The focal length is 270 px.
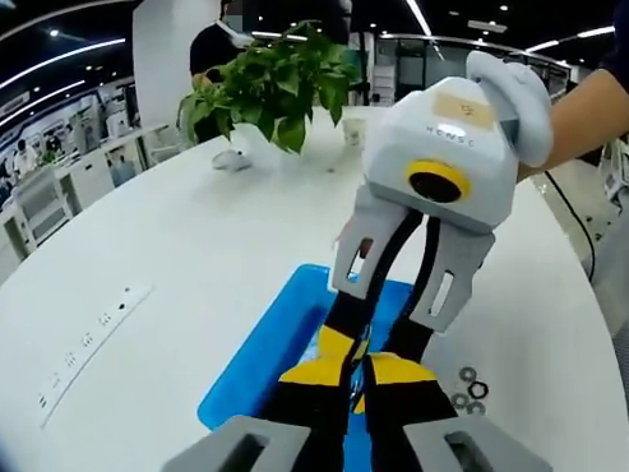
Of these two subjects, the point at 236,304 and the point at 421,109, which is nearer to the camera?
the point at 421,109

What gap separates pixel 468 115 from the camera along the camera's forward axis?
3.29 inches

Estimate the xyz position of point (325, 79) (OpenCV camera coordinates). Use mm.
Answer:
(13, -306, 465)

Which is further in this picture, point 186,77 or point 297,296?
point 186,77

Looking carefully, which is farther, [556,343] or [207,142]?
[207,142]

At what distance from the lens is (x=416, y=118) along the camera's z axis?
88mm

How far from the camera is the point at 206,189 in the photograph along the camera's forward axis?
58.1 centimetres

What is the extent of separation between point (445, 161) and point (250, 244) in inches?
12.91

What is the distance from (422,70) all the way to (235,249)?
633.8cm

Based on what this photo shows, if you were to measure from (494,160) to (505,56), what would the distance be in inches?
264.42

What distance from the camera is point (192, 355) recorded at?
0.229 m

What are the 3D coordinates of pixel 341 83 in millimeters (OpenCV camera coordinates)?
(44, -304, 475)

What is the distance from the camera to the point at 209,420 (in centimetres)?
13.2

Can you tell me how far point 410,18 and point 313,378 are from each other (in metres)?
6.360

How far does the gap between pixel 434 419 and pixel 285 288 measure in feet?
0.585

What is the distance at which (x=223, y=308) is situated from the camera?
282 millimetres

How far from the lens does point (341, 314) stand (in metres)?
0.146

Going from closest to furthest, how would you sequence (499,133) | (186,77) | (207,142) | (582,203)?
(499,133) → (207,142) → (582,203) → (186,77)

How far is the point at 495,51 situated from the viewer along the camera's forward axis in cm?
385.4

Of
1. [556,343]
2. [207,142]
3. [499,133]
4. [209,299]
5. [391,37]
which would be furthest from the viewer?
[391,37]

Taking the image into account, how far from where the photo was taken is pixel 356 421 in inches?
6.50

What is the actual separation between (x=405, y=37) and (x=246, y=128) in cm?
614.6

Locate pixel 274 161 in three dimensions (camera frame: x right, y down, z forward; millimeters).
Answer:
(-105, -190, 669)
